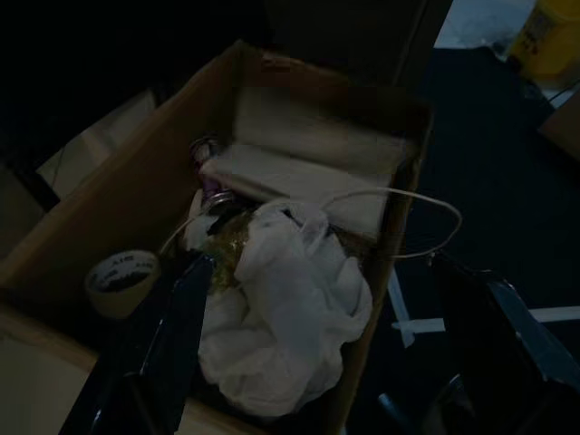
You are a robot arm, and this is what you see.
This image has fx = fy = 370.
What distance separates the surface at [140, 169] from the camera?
413mm

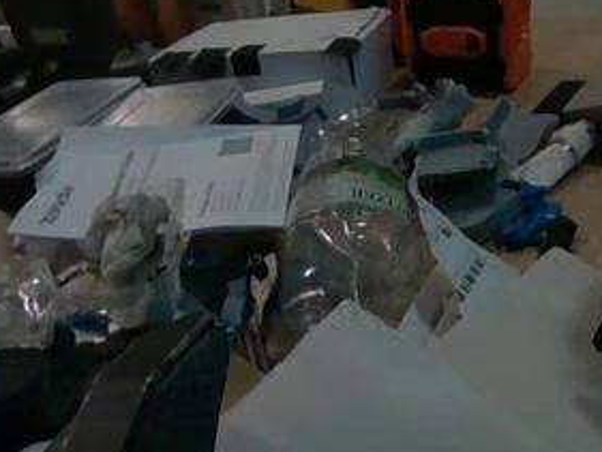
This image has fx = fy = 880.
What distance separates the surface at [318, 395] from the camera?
254mm

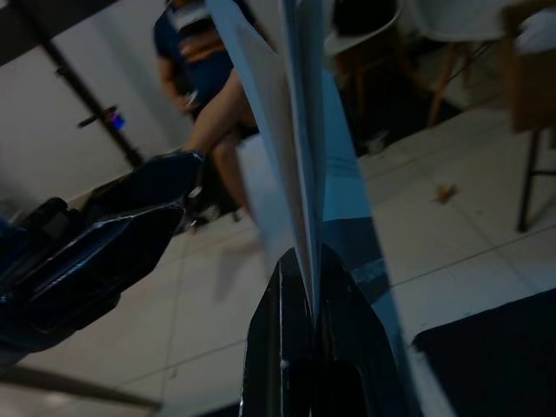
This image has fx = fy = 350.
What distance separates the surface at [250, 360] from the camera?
66mm

